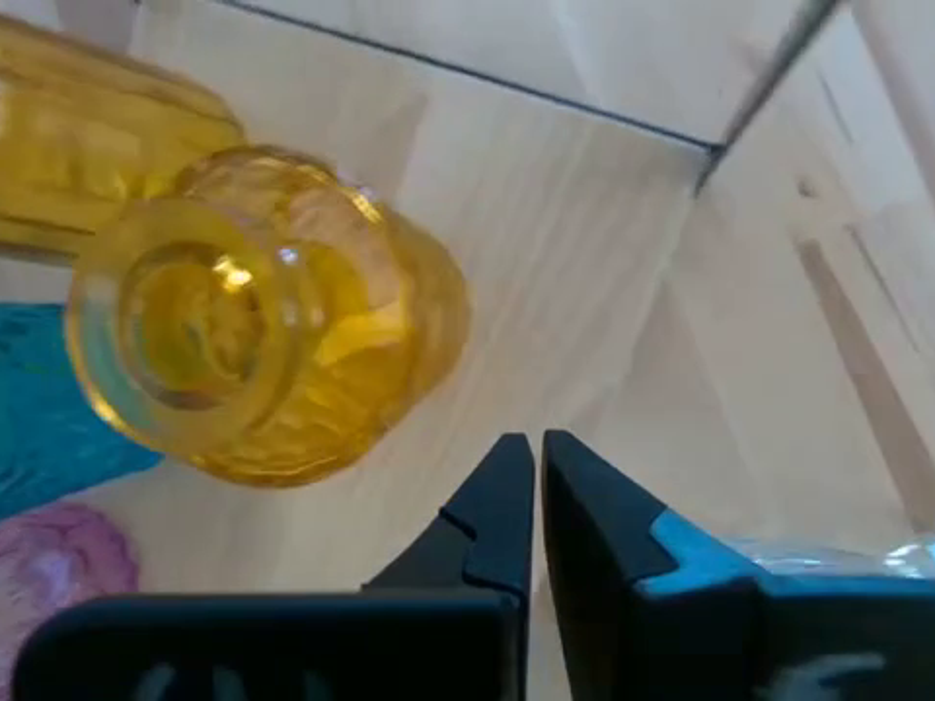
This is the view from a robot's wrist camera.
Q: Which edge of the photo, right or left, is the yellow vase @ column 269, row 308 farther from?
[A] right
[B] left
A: A
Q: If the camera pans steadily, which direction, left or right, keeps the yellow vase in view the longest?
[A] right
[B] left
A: B
